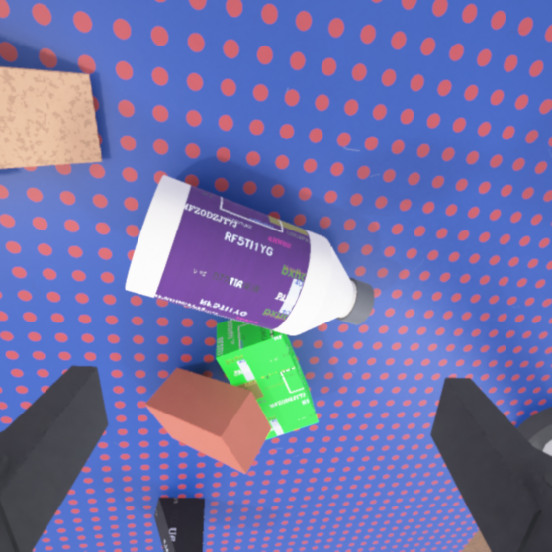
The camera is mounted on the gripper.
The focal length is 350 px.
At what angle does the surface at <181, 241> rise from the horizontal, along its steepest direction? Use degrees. approx. 28 deg
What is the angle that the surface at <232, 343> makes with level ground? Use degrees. approx. 90 deg
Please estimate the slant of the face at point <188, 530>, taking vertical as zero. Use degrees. approx. 0 deg
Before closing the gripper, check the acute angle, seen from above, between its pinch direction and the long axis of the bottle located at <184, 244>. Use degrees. approx. 23 deg
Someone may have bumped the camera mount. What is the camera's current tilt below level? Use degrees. approx. 59 deg
